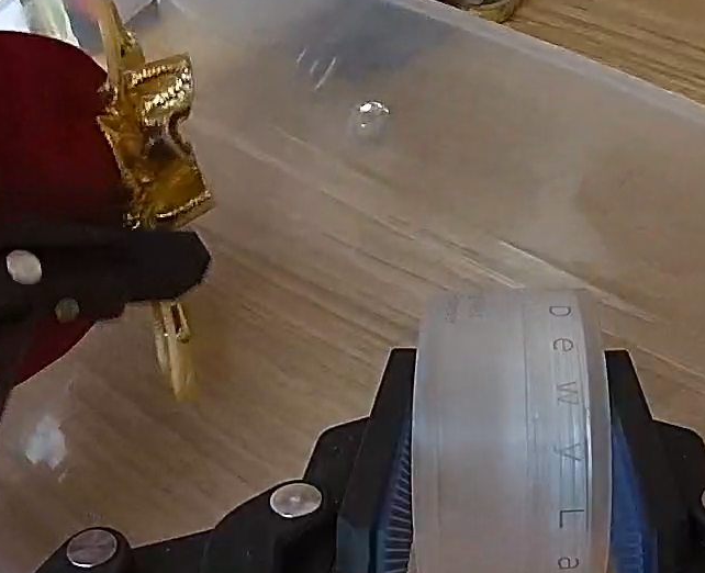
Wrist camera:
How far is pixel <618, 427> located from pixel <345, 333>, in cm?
around 10.1 cm

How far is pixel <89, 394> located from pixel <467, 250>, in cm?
around 11.8 cm

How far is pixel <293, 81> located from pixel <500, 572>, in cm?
around 16.8 cm

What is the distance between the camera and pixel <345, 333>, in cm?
around 18.4 cm

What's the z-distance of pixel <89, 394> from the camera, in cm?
around 18.5 cm

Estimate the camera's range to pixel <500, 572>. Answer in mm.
around 98 mm

